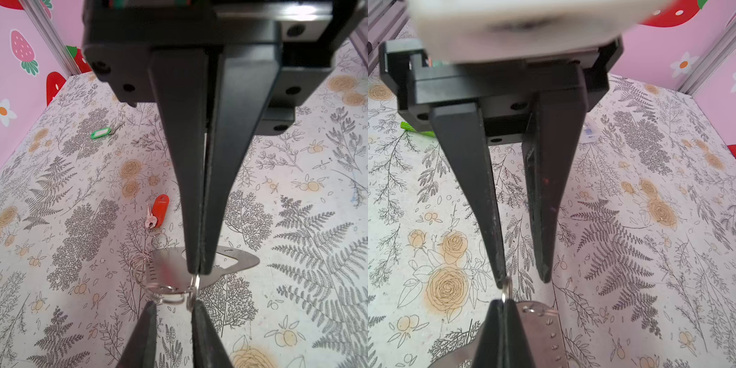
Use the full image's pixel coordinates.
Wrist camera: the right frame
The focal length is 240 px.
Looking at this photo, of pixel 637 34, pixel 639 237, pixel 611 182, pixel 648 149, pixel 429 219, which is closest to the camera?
pixel 429 219

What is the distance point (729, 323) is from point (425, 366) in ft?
1.091

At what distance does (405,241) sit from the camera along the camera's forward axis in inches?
8.49

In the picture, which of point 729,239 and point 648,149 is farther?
point 648,149

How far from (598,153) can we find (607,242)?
0.503ft

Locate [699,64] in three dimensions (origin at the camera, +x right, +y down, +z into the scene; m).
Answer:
(0.366, -0.288, 0.694)

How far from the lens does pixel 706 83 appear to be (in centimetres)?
69.9

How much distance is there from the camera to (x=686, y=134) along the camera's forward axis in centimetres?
56.2

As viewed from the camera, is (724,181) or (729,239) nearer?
(729,239)

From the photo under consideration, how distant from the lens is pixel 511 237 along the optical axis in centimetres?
26.8

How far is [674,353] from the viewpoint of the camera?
0.272 m

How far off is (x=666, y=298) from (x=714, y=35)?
0.628m

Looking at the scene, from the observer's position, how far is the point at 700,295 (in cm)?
32.7

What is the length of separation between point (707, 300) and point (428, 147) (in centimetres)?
39.0

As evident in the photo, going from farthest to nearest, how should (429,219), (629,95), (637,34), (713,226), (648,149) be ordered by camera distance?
(637,34), (629,95), (648,149), (713,226), (429,219)

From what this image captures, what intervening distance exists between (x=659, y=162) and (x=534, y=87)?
41.9cm

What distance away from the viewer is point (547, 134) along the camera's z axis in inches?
3.75

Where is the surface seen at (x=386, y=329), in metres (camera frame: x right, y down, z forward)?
(-0.139, 0.115, 0.173)

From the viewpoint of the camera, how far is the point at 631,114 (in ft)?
1.757

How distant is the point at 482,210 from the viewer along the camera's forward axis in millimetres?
95

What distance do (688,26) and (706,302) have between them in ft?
1.909

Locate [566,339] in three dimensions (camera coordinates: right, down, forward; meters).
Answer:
(0.010, 0.138, 0.232)

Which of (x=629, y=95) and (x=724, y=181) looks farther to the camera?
(x=629, y=95)
